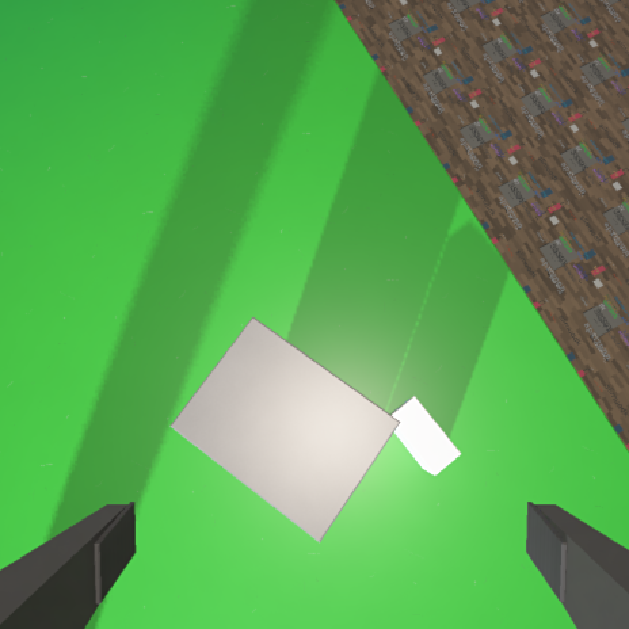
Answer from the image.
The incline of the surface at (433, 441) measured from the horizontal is 0 deg.
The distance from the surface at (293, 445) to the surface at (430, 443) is 7.3 inches.
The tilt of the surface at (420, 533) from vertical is 90 deg.
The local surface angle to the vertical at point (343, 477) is 90 deg.
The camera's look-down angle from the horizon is 77 deg.
